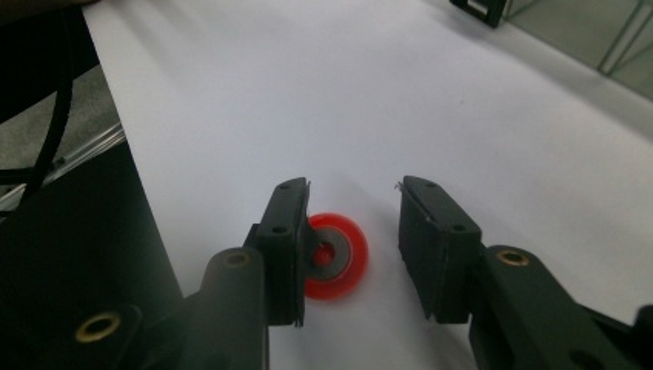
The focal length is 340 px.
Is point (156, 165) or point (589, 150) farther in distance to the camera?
point (156, 165)

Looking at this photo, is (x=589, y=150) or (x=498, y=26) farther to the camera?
(x=498, y=26)

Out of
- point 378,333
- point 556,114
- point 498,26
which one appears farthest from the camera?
point 498,26

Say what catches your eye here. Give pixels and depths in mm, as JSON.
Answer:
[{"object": "small red disc", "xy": [330, 256], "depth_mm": 113}]

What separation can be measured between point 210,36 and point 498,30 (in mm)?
156

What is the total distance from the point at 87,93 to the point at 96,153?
0.399m

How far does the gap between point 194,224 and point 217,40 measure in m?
0.116

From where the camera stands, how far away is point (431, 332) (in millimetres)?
100

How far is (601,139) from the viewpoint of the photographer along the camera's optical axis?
11.7 cm

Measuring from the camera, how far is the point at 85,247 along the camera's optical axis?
22.7 centimetres

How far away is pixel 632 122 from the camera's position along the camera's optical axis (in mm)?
118

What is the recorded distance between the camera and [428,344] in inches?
3.90

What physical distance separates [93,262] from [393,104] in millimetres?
216

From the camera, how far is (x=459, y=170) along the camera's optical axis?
0.405 feet

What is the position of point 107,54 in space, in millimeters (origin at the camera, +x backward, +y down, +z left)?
(-215, -84, 142)

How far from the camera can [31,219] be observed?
0.251 metres

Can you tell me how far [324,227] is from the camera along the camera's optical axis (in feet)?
0.383

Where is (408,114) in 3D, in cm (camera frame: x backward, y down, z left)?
(-14.0, -2.9, -3.5)
